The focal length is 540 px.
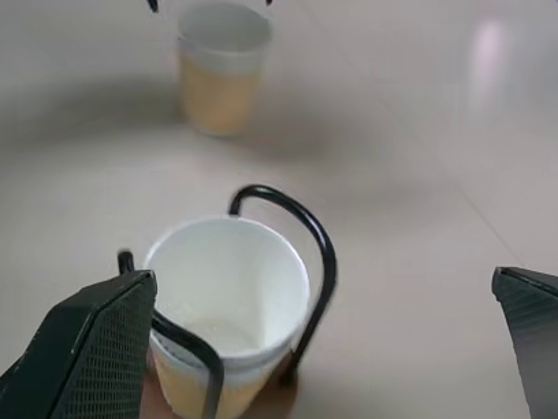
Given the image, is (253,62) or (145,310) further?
(253,62)

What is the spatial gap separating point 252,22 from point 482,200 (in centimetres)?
25.1

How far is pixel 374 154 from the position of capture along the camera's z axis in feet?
1.621

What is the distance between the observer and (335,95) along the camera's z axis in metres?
0.540

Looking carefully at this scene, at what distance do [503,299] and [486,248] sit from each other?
1.213 feet

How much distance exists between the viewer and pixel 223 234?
0.824 ft

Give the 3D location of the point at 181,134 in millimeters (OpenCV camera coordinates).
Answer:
(-83, -63, 460)

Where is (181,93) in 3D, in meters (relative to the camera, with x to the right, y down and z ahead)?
(-0.088, -0.104, 0.492)

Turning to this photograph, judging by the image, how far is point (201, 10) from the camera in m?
0.426

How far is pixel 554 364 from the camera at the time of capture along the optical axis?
0.081m

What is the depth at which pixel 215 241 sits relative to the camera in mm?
252

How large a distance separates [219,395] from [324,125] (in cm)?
33.0

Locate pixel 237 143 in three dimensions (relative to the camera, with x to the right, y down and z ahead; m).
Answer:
(-0.036, -0.056, 0.465)

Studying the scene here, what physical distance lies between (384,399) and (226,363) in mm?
162

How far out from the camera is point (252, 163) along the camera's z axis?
454 millimetres

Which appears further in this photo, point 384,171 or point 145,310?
point 384,171

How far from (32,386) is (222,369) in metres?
0.152

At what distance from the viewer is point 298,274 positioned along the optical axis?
0.241 m

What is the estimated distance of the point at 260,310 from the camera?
25.9cm

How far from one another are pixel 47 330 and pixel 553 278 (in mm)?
78
